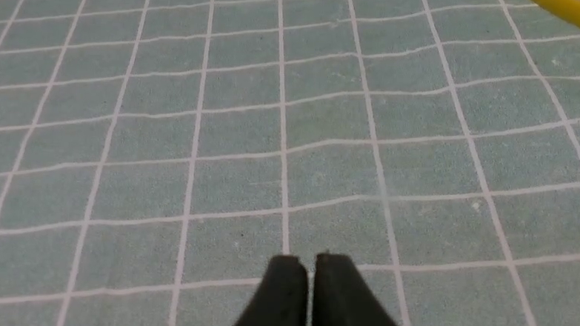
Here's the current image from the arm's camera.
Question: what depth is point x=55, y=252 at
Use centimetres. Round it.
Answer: 31

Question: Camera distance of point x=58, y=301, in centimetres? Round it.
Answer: 29

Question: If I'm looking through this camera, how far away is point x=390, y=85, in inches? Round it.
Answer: 15

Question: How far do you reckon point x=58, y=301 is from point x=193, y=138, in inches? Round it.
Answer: 4

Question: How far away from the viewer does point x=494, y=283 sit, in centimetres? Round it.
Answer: 27

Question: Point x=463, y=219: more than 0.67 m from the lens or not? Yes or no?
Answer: No

